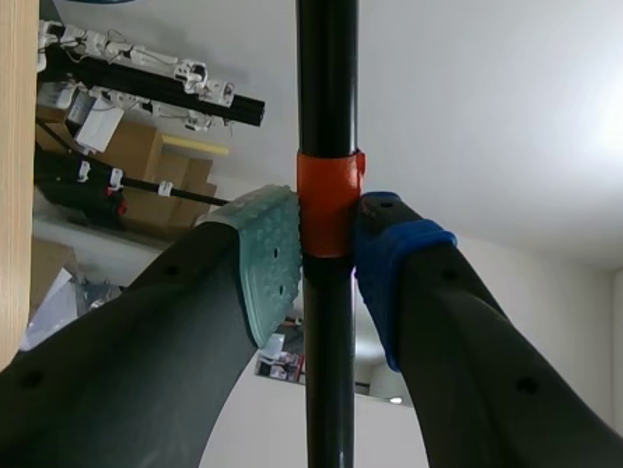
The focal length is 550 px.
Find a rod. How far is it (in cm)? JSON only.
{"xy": [326, 28], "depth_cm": 9.5}
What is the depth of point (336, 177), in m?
0.104
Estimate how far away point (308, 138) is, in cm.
10.2
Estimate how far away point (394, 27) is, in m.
1.510
